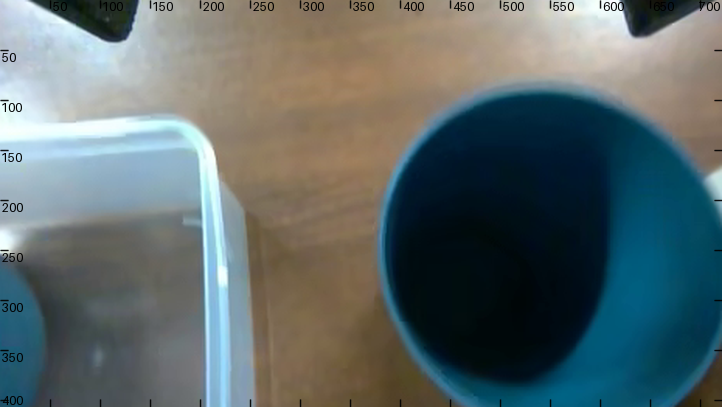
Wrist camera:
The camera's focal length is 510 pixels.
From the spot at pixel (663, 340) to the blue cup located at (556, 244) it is 3.6 inches.
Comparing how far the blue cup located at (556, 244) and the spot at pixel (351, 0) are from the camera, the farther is the spot at pixel (351, 0).
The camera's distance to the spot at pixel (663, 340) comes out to 5.5 inches.
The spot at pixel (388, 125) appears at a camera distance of 12.5 inches.
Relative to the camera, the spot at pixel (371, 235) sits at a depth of 11.8 inches.
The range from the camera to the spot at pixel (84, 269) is 11.8 inches.
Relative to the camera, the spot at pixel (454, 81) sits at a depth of 12.7 inches.
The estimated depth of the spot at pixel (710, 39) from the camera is 12.7 inches.
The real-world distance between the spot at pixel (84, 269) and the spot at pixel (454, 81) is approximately 10.0 inches.
